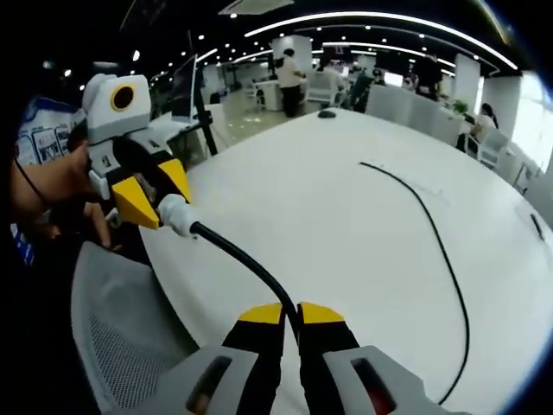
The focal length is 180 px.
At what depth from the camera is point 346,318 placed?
0.696ft

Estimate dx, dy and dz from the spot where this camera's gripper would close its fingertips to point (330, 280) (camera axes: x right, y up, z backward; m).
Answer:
(0.065, -0.036, -0.132)

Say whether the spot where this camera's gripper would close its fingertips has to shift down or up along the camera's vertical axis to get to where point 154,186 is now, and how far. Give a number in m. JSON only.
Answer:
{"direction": "up", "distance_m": 0.086}

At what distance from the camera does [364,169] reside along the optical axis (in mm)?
463

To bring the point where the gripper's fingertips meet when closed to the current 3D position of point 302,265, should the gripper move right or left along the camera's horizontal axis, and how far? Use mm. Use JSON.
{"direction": "right", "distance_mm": 25}

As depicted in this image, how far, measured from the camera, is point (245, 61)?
416.9cm

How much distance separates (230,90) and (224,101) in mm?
479

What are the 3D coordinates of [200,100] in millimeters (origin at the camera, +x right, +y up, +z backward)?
(-330, 447, -554)

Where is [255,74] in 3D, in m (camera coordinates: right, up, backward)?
(-0.939, 4.484, -4.515)

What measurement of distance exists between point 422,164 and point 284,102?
139.82 inches

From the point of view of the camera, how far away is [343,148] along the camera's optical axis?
22.08 inches

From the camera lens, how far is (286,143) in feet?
2.03

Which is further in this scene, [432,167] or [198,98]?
[198,98]

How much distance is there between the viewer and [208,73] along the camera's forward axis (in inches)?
152.24

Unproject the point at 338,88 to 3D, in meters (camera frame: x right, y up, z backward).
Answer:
(0.890, 2.109, -2.417)

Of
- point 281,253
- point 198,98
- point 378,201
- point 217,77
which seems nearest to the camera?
point 281,253

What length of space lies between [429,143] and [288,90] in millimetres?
3230

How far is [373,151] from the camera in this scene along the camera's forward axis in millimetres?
540

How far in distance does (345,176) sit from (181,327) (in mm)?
483

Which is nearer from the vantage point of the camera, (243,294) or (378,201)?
(243,294)

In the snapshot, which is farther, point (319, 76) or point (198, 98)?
point (319, 76)

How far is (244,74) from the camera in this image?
4.46m

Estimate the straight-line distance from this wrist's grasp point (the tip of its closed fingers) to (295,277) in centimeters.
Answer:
14.6

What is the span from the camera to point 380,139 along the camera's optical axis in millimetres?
618

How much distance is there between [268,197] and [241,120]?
391.7 centimetres

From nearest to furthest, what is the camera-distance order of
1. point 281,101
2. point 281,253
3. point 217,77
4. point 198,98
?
point 281,253
point 198,98
point 281,101
point 217,77

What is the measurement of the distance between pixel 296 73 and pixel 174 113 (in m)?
3.14
